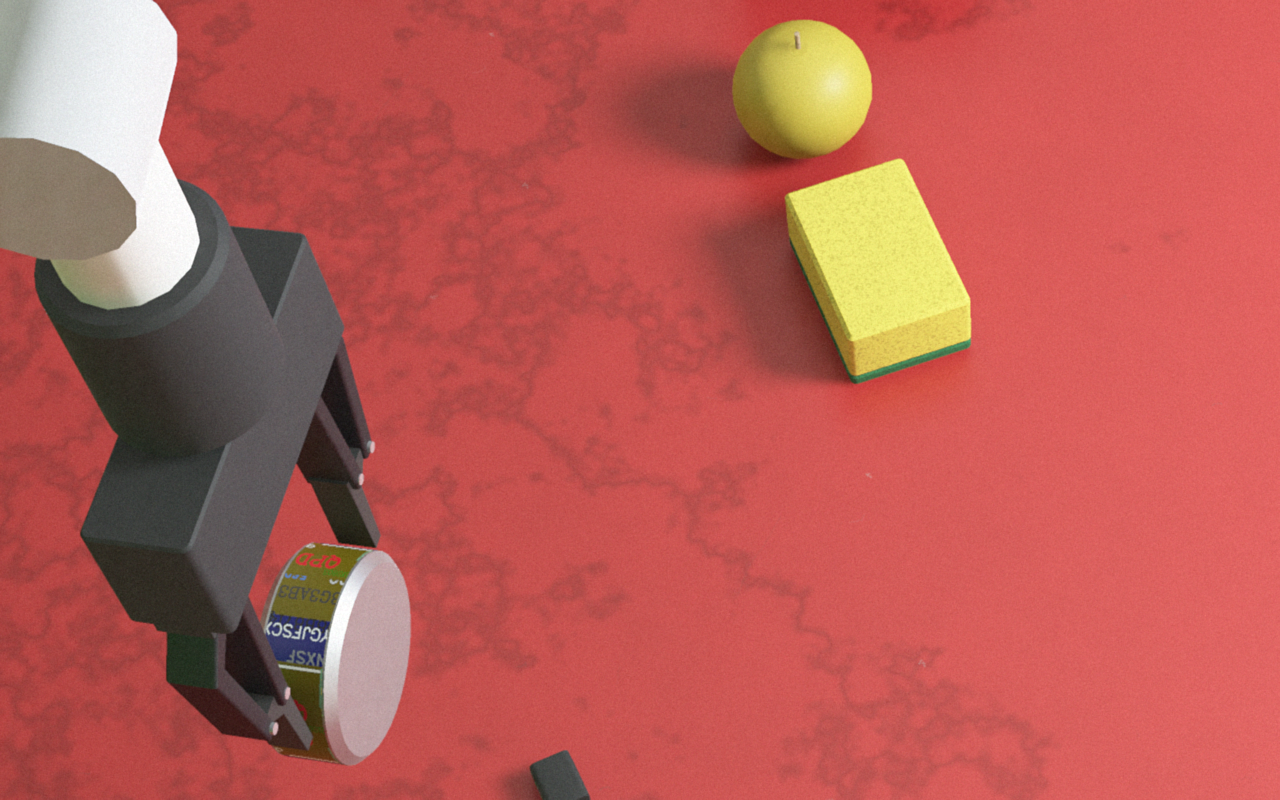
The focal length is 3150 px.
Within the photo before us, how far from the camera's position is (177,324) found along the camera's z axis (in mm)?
1012

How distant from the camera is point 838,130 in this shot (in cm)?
150.5

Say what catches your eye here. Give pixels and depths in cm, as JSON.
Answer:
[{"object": "sponge", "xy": [878, 271], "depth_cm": 145.1}]

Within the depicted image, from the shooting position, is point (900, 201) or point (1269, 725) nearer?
point (1269, 725)

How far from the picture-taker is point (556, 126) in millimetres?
1568

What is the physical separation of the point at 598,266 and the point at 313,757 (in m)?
0.370

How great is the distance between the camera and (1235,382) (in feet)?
4.730

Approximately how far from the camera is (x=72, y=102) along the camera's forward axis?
0.936 meters

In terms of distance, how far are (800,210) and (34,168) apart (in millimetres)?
596

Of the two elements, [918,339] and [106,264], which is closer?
[106,264]

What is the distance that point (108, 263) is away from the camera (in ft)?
3.258

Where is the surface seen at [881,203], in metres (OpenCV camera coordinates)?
(0.113, -0.092, 1.473)

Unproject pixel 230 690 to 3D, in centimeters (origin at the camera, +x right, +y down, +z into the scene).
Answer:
(-14.6, 10.3, 112.0)

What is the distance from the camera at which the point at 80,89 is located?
93.9cm

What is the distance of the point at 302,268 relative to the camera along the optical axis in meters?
1.114

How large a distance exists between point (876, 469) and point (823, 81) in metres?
0.193

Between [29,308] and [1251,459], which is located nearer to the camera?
[1251,459]

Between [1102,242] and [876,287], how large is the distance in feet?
0.403
